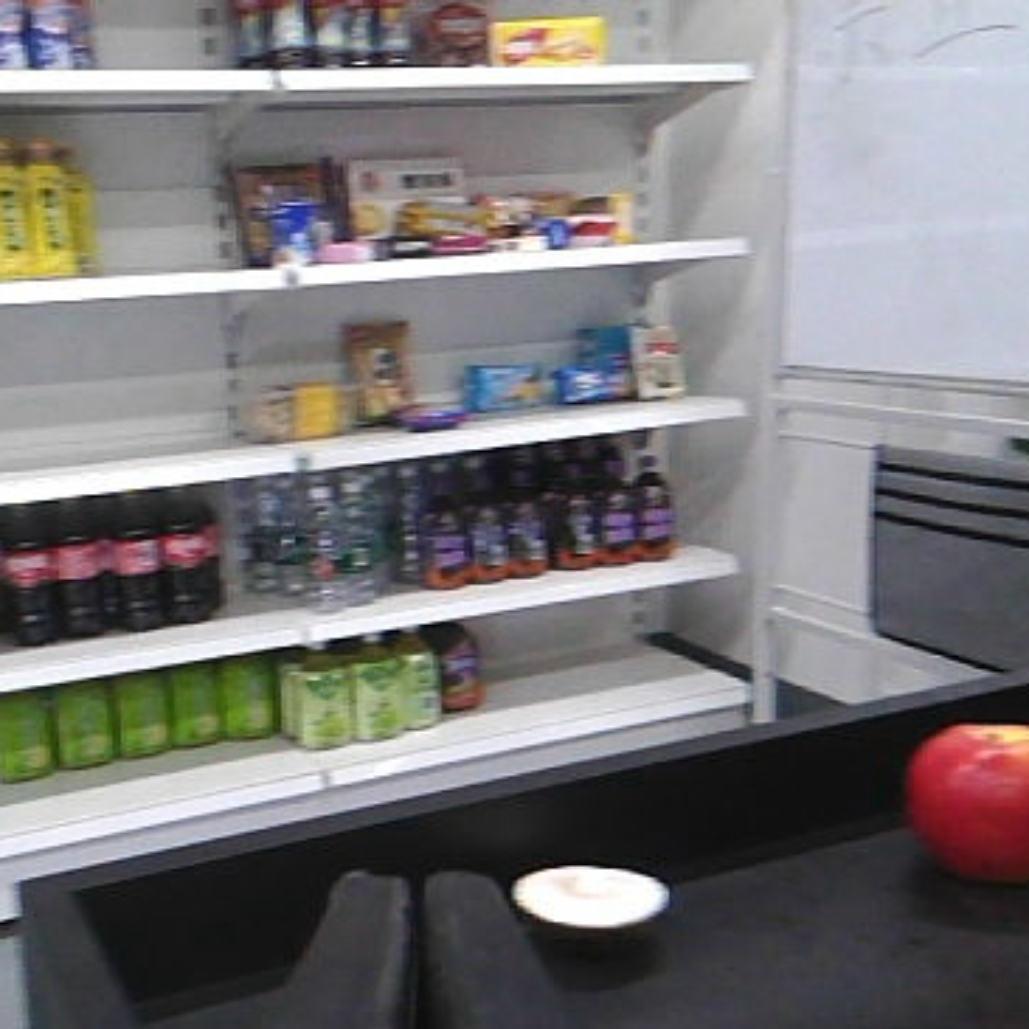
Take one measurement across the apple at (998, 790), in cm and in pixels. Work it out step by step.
Physical size ≈ 8.6 cm
Edge pixels: (998, 726), (998, 881)
Size in the image = 881 - 726 = 155 px
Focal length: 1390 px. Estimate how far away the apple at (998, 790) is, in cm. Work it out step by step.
Distance = focal length × physical size / size in the image = 1390 × 8.6 / 155 = 77.1 cm
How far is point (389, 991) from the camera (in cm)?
9.5
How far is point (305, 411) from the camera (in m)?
2.455
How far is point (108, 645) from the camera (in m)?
2.398
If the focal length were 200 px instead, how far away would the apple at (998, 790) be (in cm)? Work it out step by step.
Distance = focal length × physical size / size in the image = 200 × 8.6 / 155 = 11.1 cm
